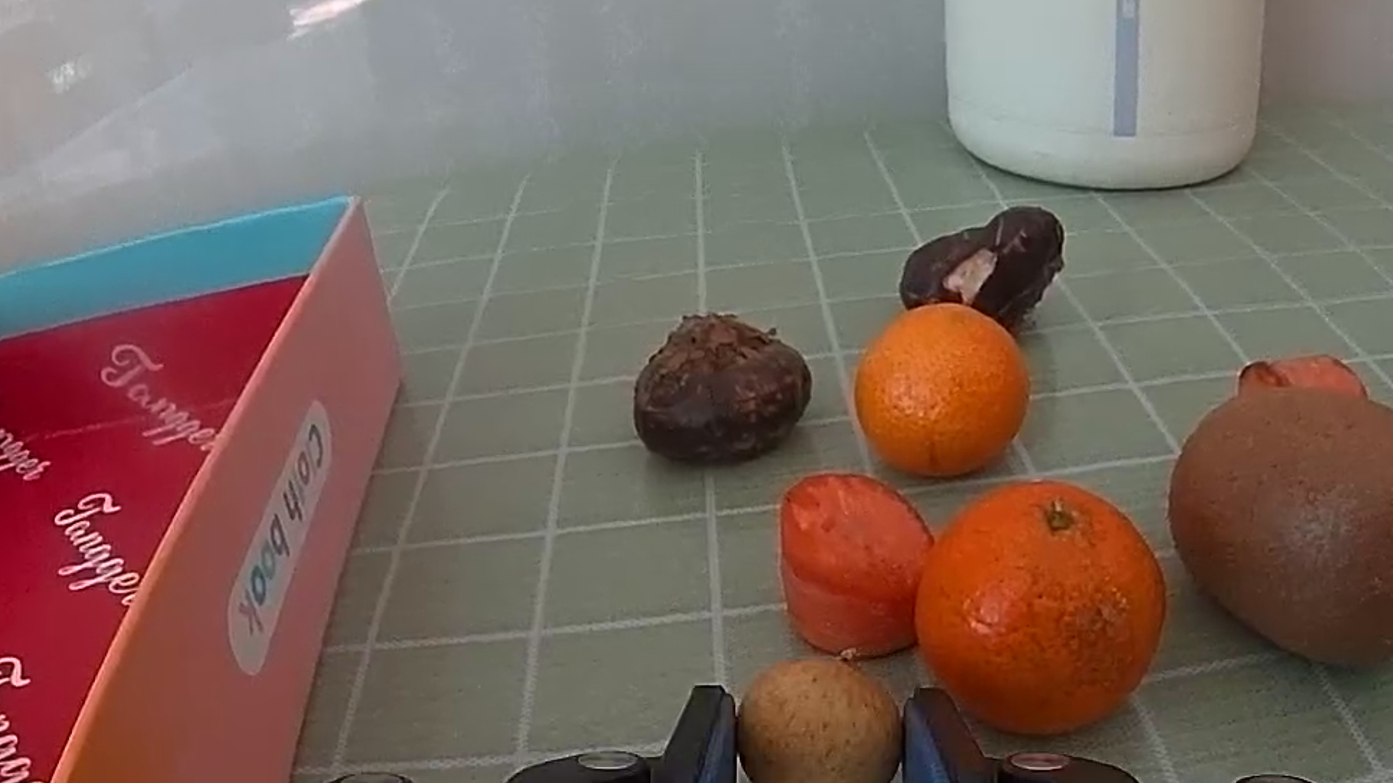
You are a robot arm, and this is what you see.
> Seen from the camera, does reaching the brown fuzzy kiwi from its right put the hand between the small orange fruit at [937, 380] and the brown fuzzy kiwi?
No
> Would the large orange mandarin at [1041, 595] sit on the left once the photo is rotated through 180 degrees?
Yes
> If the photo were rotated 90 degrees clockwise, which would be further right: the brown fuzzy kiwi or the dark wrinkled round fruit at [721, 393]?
The dark wrinkled round fruit
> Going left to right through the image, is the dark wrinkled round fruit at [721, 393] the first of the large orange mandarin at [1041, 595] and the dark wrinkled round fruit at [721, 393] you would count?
Yes
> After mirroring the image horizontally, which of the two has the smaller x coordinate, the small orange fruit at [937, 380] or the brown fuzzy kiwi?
The brown fuzzy kiwi
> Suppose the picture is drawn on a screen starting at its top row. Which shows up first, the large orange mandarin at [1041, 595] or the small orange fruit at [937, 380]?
The small orange fruit
